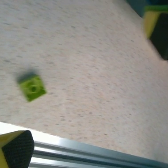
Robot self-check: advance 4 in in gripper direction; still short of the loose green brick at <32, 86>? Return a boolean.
True
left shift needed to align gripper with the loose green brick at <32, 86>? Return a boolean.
True
